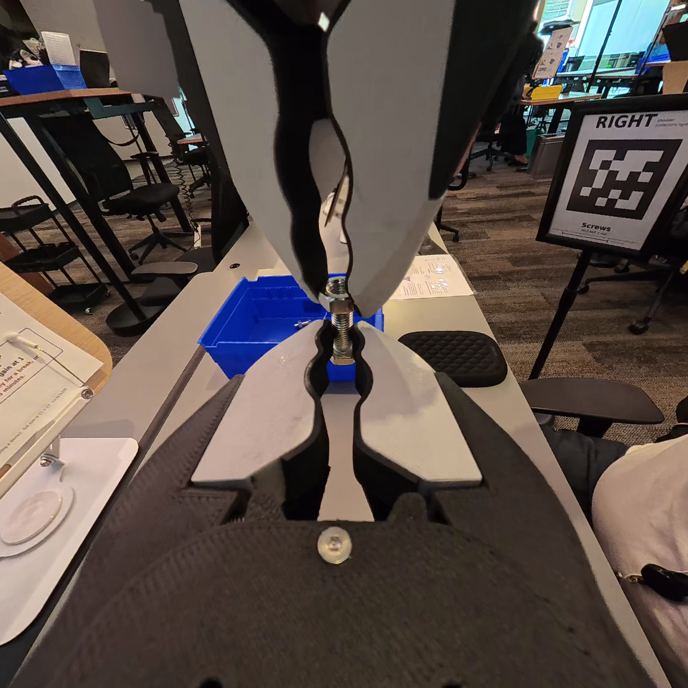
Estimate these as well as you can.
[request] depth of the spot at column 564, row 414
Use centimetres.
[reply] 54.5
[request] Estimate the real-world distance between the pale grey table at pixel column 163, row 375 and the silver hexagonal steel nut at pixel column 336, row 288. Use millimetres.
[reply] 564
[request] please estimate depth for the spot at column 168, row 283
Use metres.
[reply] 1.355
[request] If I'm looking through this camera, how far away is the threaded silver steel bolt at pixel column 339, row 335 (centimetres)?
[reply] 13.4
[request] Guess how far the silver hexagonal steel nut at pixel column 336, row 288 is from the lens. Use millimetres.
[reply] 120
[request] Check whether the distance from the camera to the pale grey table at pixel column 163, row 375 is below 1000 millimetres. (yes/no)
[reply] yes
